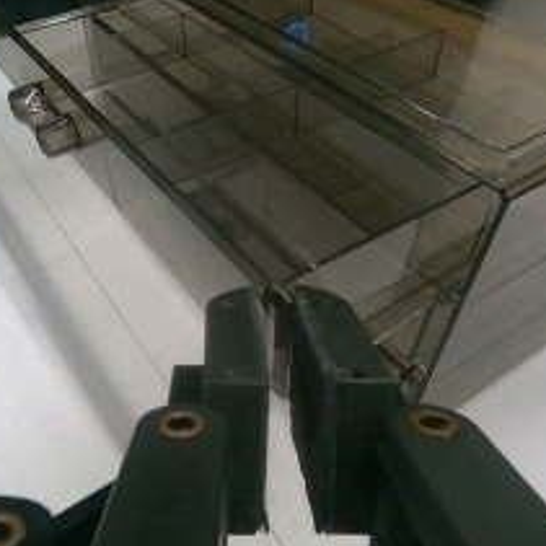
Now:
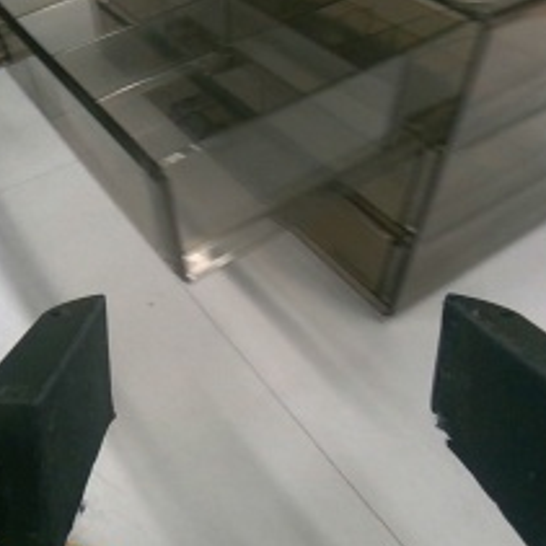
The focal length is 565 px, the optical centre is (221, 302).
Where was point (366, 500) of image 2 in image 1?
out of view
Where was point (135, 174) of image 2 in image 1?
moved
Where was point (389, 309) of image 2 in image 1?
hidden
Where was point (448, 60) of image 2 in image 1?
[464, 224]
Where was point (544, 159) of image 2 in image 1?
out of view
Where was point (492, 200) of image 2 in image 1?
[508, 330]
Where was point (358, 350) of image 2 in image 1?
hidden
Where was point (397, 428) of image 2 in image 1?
out of view
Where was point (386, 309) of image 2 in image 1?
hidden
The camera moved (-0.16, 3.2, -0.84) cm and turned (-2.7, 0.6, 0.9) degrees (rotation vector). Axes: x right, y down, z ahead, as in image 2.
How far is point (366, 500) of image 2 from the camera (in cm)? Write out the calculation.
Match in image 1: out of view, so can't triangulate
Depth by eye: about 15.8 cm
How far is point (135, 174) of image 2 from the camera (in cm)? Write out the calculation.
Match in image 1: it moved, so can't triangulate
Depth by eye: about 10.9 cm
